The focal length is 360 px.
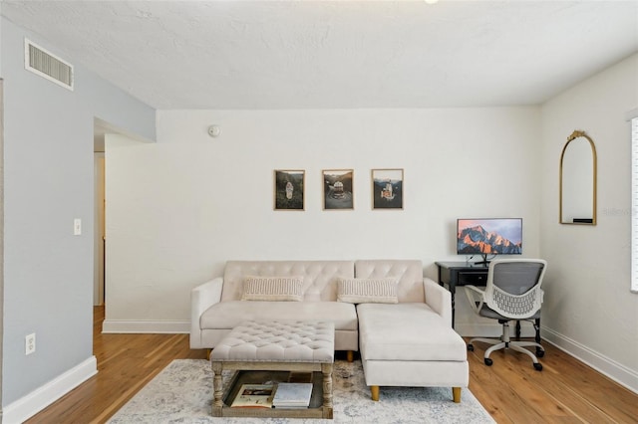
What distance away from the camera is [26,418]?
7.58 feet

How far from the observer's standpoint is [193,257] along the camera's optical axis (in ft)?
13.5

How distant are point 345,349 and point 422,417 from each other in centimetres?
97

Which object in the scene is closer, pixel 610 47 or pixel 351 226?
pixel 610 47

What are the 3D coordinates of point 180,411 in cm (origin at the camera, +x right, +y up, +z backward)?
(-91, -132, -238)

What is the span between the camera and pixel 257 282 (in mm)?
3691

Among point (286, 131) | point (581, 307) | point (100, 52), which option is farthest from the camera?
point (286, 131)

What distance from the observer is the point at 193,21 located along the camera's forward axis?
225cm

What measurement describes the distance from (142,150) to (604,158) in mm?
4550

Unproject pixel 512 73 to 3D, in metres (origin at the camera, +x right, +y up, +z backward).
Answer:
(1.65, 1.18, -3.07)

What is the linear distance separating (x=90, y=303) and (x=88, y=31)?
6.76 feet

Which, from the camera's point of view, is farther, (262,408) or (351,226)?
(351,226)

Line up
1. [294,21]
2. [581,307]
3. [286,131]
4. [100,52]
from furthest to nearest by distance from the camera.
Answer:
[286,131]
[581,307]
[100,52]
[294,21]

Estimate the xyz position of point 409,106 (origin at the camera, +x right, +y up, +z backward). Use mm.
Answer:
(999, 1164, -4004)

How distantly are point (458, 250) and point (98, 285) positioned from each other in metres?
5.05

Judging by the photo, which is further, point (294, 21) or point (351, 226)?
point (351, 226)

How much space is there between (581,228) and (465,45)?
6.66 ft

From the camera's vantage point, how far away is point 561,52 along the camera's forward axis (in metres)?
2.68

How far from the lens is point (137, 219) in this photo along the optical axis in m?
4.12

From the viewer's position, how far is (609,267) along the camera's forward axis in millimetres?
2949

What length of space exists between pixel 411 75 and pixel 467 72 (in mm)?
458

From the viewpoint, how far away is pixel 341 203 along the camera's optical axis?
4066 mm

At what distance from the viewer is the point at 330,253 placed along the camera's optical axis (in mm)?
4062
